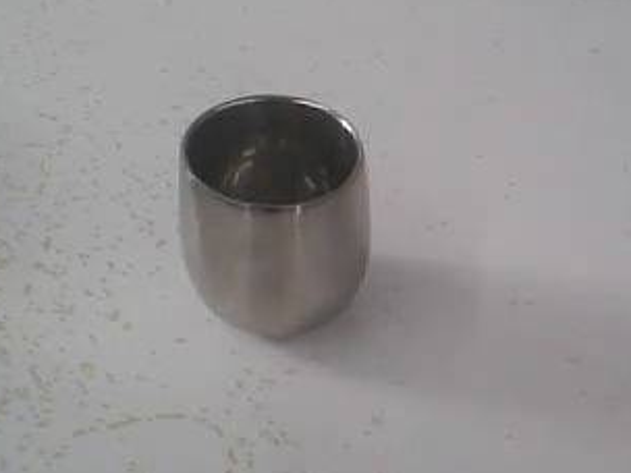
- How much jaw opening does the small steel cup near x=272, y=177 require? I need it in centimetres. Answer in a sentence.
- The span of the small steel cup near x=272, y=177 from edge to edge is 7.0cm.
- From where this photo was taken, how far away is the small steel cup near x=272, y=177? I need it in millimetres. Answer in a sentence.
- In camera coordinates, the small steel cup near x=272, y=177 has a depth of 418mm.
